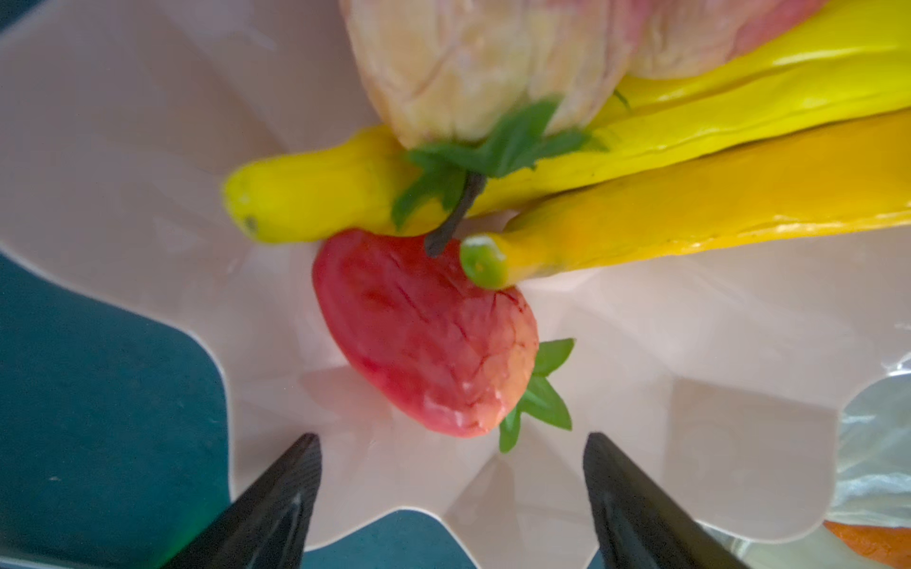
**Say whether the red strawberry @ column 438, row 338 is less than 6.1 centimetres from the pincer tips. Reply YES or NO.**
YES.

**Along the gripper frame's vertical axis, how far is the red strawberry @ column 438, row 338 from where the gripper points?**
Up by 3.8 centimetres.

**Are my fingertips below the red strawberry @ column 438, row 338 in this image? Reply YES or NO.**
YES.

